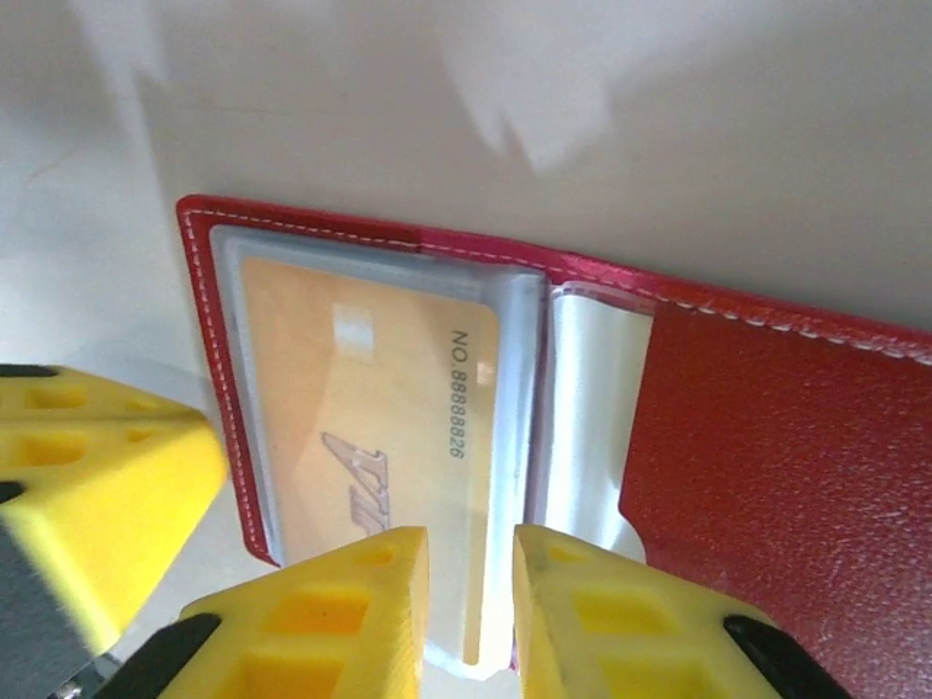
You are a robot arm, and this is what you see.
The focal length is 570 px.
- end effector tip to the yellowish-gold credit card located at <372, 423> distance: 3.2 centimeters
